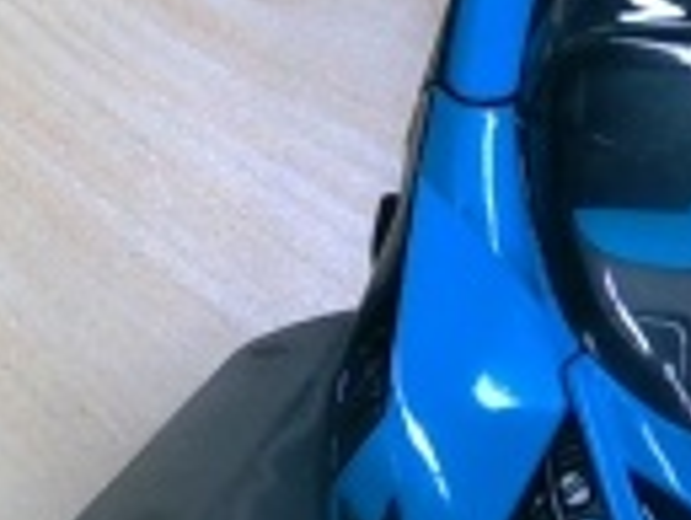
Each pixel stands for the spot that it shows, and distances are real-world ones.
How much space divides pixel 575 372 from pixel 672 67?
23 millimetres

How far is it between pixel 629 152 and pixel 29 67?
0.090 metres

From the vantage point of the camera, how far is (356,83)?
0.138m

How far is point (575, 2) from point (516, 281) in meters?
0.022

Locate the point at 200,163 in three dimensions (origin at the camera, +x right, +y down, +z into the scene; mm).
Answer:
(-15, -10, 136)

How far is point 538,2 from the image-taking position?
0.299 ft

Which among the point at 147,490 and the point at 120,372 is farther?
the point at 120,372

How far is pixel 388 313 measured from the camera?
8.1 centimetres

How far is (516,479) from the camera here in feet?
0.240

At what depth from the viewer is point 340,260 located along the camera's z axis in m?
0.125

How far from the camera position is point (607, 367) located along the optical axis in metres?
0.075

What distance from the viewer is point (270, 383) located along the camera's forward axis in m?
0.084

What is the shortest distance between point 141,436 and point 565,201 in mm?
55

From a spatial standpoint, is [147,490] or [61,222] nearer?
[147,490]

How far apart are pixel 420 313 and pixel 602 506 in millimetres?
18

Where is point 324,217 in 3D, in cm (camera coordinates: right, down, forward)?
(-0.2, -0.4, 12.9)

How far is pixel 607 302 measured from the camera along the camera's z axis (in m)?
0.078

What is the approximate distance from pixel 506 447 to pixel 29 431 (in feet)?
0.204

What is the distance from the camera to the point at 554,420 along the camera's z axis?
75mm

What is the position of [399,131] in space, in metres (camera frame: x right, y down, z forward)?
(0.006, -0.014, 0.133)
